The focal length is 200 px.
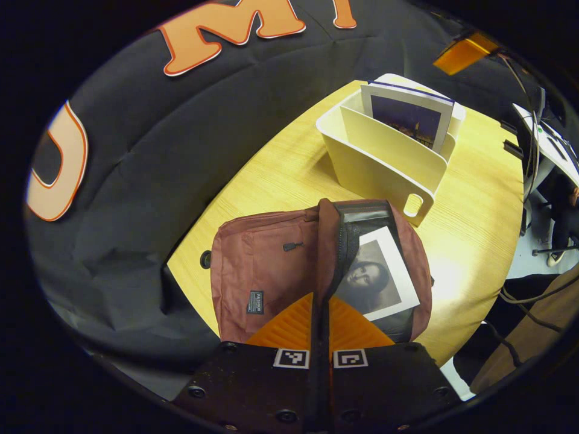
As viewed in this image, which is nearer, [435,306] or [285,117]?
[435,306]

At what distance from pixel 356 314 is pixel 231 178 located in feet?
1.85

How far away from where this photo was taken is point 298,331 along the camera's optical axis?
90 millimetres

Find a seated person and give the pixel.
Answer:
(575, 220)

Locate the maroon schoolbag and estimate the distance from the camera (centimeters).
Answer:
(266, 271), 34.4 centimeters

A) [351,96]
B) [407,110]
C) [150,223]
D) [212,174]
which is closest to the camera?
[407,110]

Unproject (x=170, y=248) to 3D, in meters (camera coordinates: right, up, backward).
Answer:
(-0.372, -0.104, -0.508)

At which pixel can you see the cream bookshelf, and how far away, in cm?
[382,169], 26.5 cm

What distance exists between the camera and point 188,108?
30.1cm

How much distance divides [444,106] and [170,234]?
2.271 ft

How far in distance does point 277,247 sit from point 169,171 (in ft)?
1.04

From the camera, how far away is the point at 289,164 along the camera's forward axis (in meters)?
0.53

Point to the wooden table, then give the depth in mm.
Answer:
(284, 174), 519 mm

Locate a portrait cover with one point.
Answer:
(378, 276)

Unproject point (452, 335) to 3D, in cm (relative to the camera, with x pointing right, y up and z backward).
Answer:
(31.0, -27.1, -20.3)

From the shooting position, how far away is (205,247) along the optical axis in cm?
50.3

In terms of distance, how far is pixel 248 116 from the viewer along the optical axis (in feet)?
1.44

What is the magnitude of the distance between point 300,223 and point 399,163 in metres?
0.25

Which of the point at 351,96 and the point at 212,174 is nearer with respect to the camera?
the point at 351,96

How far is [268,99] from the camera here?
43.5 cm

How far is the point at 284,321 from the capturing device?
0.331ft

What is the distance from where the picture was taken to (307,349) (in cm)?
7.2
